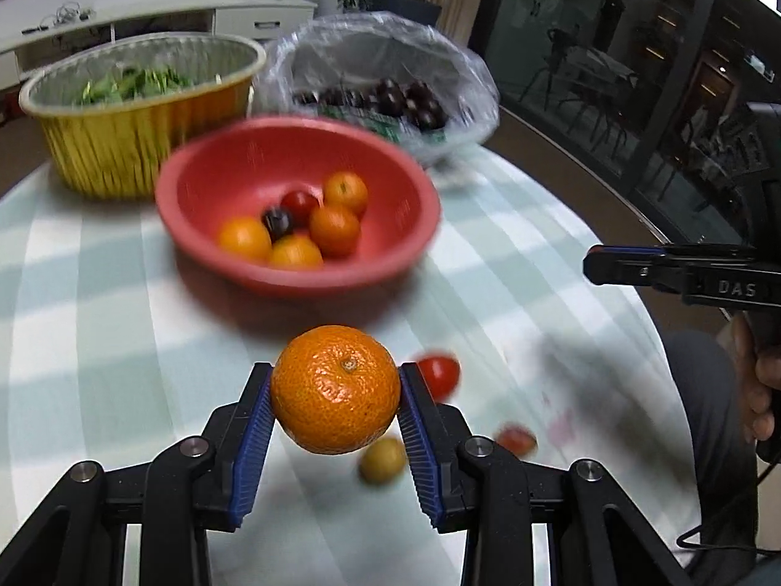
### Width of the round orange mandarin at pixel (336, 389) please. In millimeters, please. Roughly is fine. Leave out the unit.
37

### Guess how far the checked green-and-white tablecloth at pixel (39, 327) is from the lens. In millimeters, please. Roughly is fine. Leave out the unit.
197

